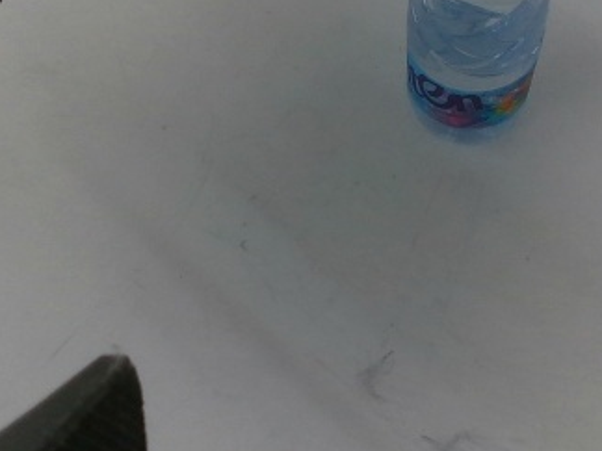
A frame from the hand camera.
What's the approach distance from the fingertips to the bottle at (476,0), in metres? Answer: 0.244 metres from the fingertips.
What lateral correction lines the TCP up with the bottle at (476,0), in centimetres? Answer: 4.2 centimetres right, approximately.
